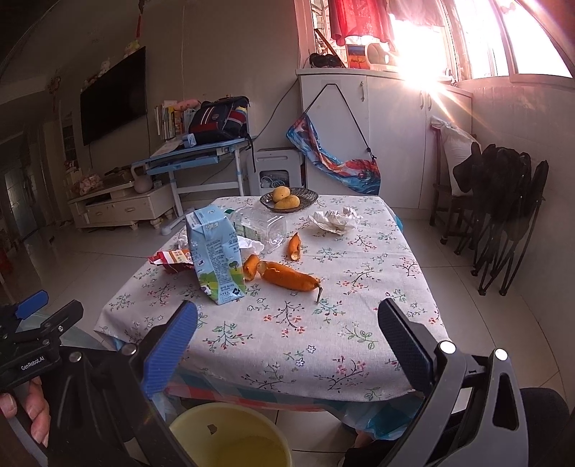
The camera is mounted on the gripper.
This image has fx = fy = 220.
In the image, the blue milk carton at (215, 259) is, relative to the fruit plate at (306, 199), on the left.
The fruit plate at (306, 199) lies, in relation to the red snack wrapper, on the right side of it in the image.
Camera depth of the blue milk carton at (215, 259) relative to the fruit plate at (306, 199): closer.
